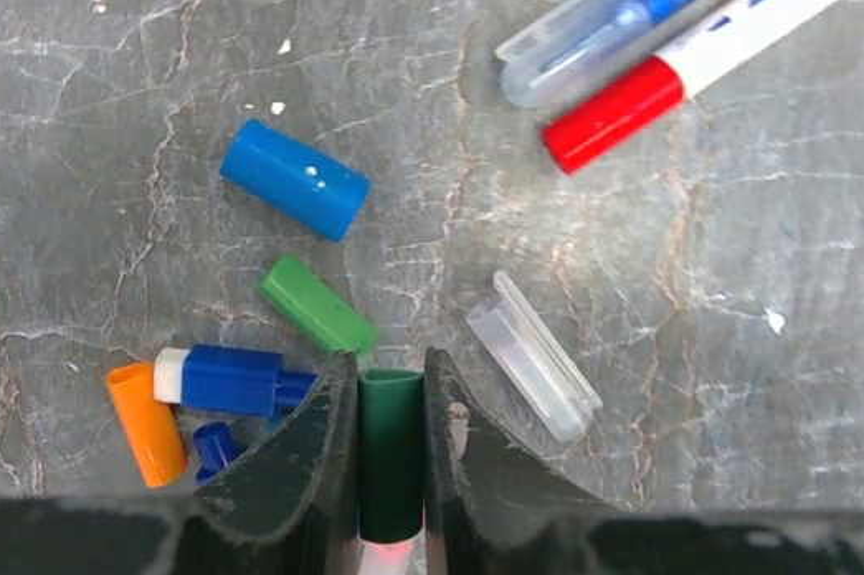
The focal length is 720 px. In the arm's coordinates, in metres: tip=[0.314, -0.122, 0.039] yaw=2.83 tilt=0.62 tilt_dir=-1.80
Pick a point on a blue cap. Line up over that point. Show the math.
Blue cap: at (276, 167)
Spot straight below the gripper: (401, 320)
Offset right in the image ≈ -0.026 m
Offset up in the image ≈ 0.040 m
Image right, in the arm's axes = (cos(yaw), sin(yaw)) = (cos(2.83), sin(2.83)) = (-0.952, 0.307)
Image up, in the arm's axes = (-sin(yaw), cos(yaw)) = (-0.307, -0.952)
Move = offset right × image right + offset up × image up = -0.026 × (-0.952, 0.307) + 0.040 × (-0.307, -0.952) = (0.012, -0.046) m
Goal = tip + move = (0.314, -0.122) + (0.012, -0.046) = (0.326, -0.168) m
Distance to move = √(0.012² + (-0.046)²) = 0.048 m
Lined up to begin with (within 0.02 m)? 0.048 ≥ 0.02, so no
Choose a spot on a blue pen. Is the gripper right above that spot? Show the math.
Blue pen: at (554, 55)
Spot straight below the gripper: (401, 320)
Offset right in the image ≈ 0.033 m
Offset up in the image ≈ 0.063 m
Image right, in the arm's axes = (cos(yaw), sin(yaw)) = (cos(2.83), sin(2.83)) = (-0.952, 0.307)
Image up, in the arm's axes = (-sin(yaw), cos(yaw)) = (-0.307, -0.952)
Move = offset right × image right + offset up × image up = 0.033 × (-0.952, 0.307) + 0.063 × (-0.307, -0.952) = (-0.051, -0.050) m
Goal = tip + move = (0.314, -0.122) + (-0.051, -0.050) = (0.263, -0.172) m
Distance to move = √((-0.051)² + (-0.050)²) = 0.071 m
Lined up (within 0.02 m)? 0.071 ≥ 0.02, so no
